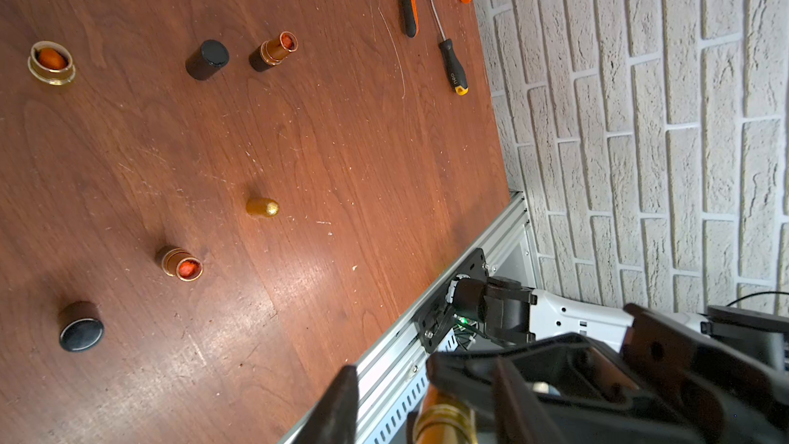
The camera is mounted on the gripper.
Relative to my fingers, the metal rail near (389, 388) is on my left.
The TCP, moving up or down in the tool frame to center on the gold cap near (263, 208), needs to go 2.6 inches down.
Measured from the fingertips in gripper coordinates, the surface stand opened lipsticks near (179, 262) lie 7.4 inches left, 2.7 inches down and 5.2 inches forward.
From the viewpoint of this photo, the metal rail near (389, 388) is 18.0 inches away.
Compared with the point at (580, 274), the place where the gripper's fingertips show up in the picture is lower.
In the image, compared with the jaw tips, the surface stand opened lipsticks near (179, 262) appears higher.
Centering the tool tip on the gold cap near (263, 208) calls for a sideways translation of 6.2 inches left.
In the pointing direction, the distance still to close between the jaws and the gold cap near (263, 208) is 8.1 inches.
